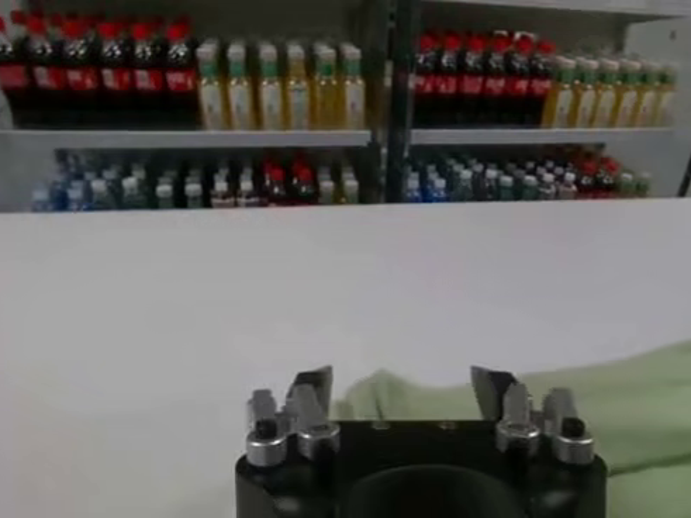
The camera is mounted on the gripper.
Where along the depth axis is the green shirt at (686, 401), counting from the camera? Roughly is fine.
31 centimeters
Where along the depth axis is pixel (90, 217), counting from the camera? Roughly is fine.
54 centimeters
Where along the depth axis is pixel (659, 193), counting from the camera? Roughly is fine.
150 centimeters
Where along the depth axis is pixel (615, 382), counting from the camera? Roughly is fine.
32 centimeters
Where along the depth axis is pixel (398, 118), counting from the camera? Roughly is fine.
117 centimeters
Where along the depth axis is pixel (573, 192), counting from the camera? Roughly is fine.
142 centimeters
